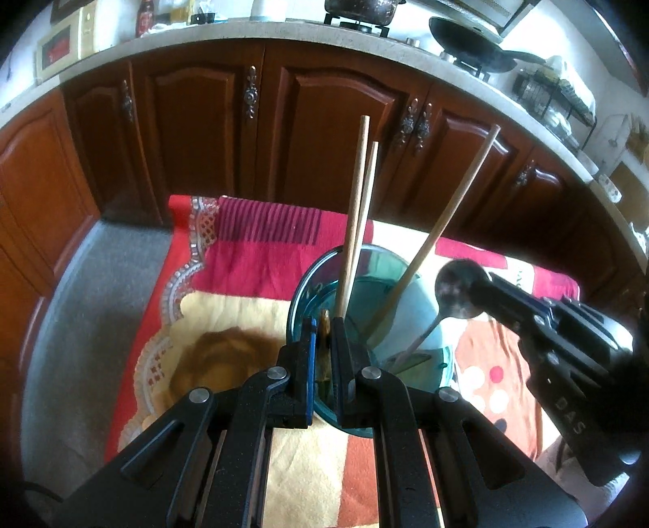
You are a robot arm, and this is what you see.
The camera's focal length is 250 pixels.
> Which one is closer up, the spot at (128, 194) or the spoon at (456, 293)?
The spoon at (456, 293)
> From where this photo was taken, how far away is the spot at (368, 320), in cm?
19.1 cm
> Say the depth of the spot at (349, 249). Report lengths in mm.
154 mm
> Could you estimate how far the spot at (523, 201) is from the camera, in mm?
653 mm
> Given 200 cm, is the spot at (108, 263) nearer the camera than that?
Yes
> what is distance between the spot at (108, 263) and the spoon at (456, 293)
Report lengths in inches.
46.4 in
